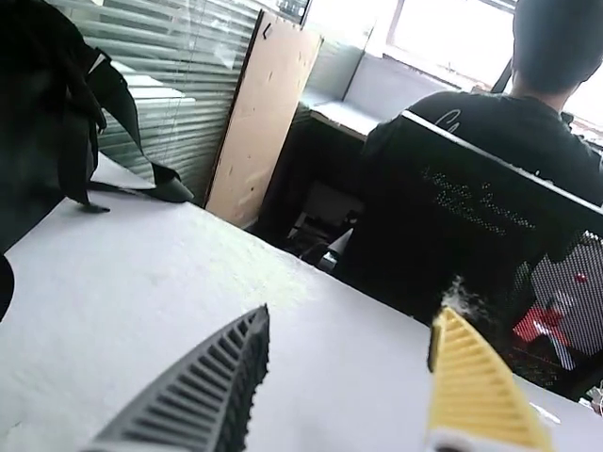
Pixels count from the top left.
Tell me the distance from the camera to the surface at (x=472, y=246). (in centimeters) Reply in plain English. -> It's 60.2 centimeters away.
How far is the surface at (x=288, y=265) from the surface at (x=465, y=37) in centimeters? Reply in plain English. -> Roughly 203.3 centimeters.
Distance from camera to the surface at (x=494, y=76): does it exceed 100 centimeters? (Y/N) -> Y.
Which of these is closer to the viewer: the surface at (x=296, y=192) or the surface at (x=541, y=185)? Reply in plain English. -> The surface at (x=541, y=185) is closest.
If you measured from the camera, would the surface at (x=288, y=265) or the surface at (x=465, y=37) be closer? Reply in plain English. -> The surface at (x=288, y=265) is nearer the lens.
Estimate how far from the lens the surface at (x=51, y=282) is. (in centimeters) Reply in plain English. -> 36.1 centimeters from the camera.
